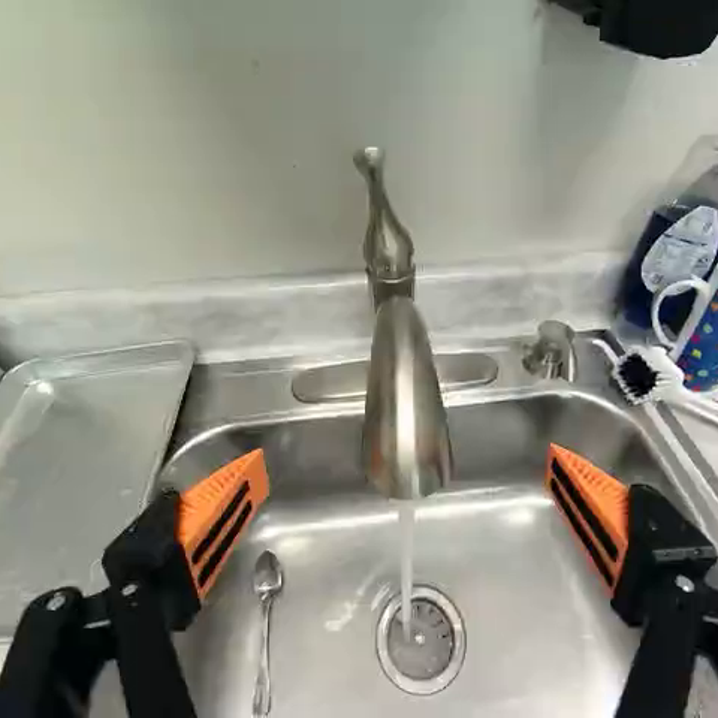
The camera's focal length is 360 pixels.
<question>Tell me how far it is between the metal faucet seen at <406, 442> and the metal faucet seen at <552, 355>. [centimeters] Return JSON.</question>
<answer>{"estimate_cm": 32.4}</answer>
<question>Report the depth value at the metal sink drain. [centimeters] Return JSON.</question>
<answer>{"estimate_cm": 43.9}</answer>
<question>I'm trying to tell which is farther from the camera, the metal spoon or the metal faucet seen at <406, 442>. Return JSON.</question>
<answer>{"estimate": "metal spoon"}</answer>
